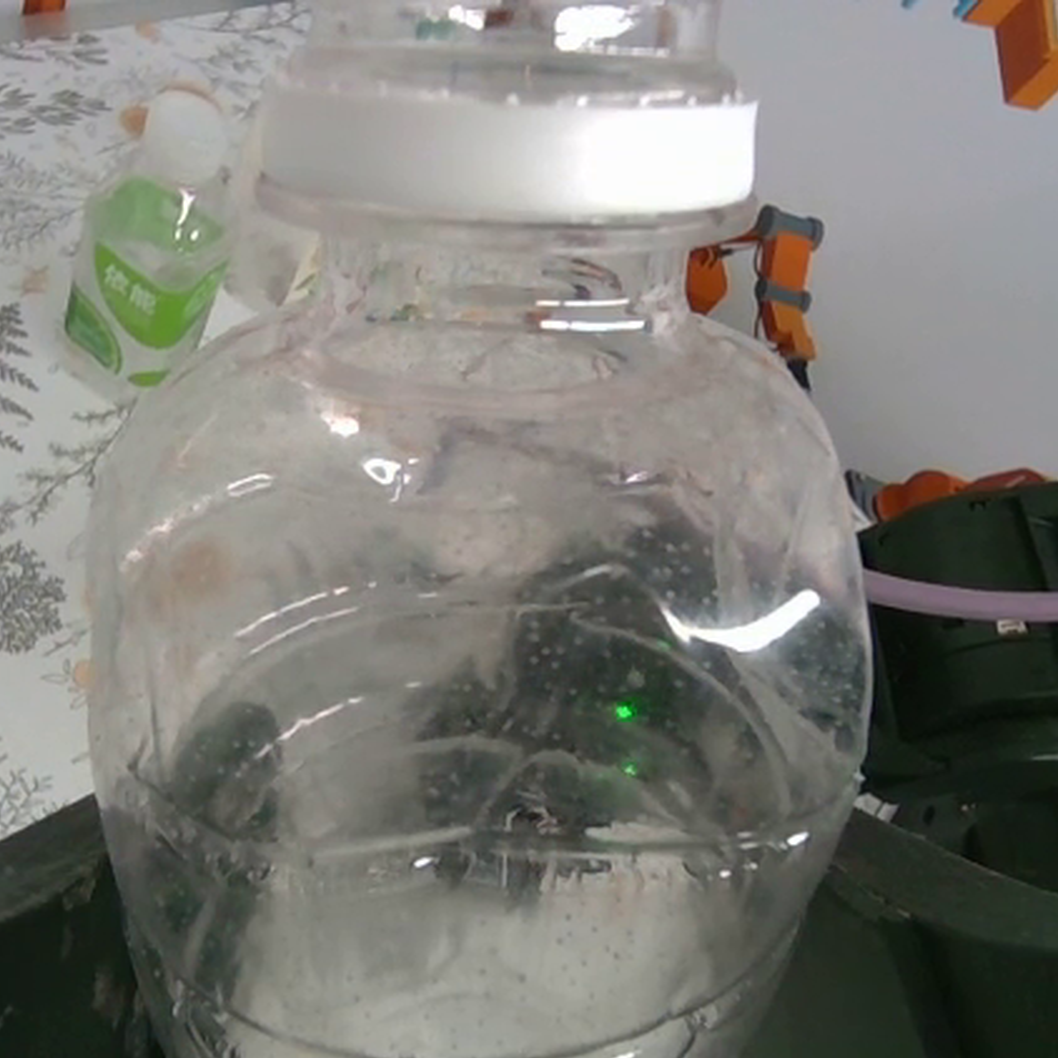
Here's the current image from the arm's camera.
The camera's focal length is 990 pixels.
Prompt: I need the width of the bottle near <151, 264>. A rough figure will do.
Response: About 6 centimeters.

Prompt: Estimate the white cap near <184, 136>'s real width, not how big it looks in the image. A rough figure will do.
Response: Just about 3 centimeters.

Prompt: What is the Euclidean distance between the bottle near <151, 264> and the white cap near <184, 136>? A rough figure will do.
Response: About 6 centimeters, straight-line.

